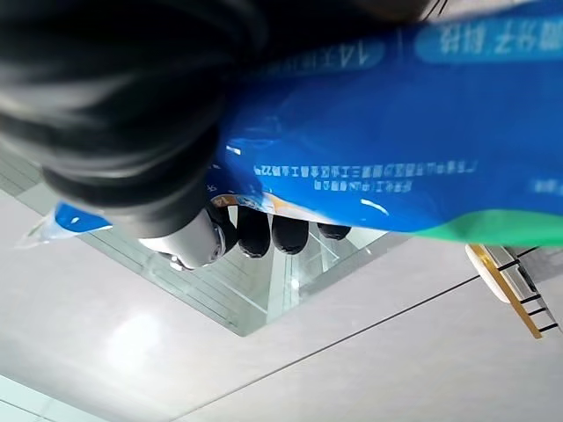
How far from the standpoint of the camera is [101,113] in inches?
2.04

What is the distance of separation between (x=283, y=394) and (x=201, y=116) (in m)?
1.028

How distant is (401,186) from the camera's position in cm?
8.2

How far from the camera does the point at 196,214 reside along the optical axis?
9.6cm

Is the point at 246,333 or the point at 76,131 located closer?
the point at 76,131

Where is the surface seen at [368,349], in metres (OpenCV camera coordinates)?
(0.272, 0.342, 0.763)

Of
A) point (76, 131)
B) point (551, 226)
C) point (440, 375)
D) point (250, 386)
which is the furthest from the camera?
point (250, 386)

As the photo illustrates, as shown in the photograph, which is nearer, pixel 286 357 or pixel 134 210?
pixel 134 210

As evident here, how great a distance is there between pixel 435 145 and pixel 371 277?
64.1 cm

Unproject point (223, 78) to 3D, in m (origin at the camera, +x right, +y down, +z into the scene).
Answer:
(-0.012, -0.038, 0.072)

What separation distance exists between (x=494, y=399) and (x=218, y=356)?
0.818m

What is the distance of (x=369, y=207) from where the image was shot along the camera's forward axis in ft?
0.293

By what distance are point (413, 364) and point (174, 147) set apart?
909mm

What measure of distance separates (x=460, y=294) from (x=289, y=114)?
28.65 inches

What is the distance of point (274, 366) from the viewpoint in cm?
85.1

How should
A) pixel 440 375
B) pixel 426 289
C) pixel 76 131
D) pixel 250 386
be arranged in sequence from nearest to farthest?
pixel 76 131
pixel 426 289
pixel 440 375
pixel 250 386

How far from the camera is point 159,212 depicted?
3.08 inches

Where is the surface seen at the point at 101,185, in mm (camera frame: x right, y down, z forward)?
(-39, -9, 65)

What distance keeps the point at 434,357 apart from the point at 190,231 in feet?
2.840

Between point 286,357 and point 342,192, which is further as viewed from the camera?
point 286,357

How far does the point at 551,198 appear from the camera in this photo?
0.064 meters

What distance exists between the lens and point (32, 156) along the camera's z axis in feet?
0.188

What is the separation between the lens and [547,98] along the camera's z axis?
5.2cm
